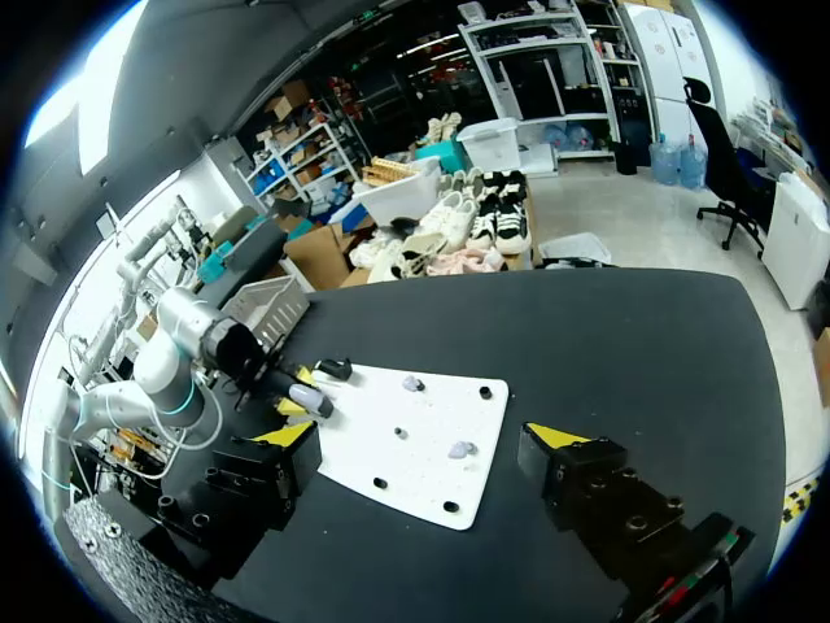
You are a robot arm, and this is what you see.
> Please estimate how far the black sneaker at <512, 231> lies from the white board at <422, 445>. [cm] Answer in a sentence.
The black sneaker at <512, 231> and the white board at <422, 445> sit about 72.2 cm from each other.
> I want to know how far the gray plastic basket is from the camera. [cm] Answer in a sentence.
The picture puts the gray plastic basket at a depth of 49.4 cm.
